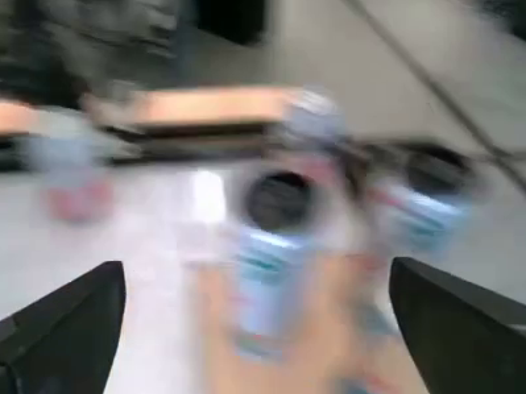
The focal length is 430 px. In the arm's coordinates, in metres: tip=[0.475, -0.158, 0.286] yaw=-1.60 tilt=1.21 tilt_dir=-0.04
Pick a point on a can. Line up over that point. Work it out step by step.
Can: at (278, 199)
Spot straight below the gripper: below the image
Gap right in the image ≈ 0.025 m
Gap up in the image ≈ 0.122 m
Image right, in the arm's axes = (cos(yaw), sin(yaw)) = (cos(-1.60), sin(-1.60)) = (-0.029, -1.000)
Image up, in the arm's axes = (-sin(yaw), cos(yaw)) = (1.000, -0.029)
Move = gap right * image right + gap up * image up = 0.025 * (-0.029, -1.000) + 0.122 * (1.000, -0.029) = (0.121, -0.029) m
New position = tip + move = (0.475, -0.158) + (0.121, -0.029) = (0.596, -0.187) m
Distance to move = sqrt(0.121^2 + (-0.029)^2) = 0.124 m
Lined up already (within 0.02 m)? 0.124 >= 0.02, so no
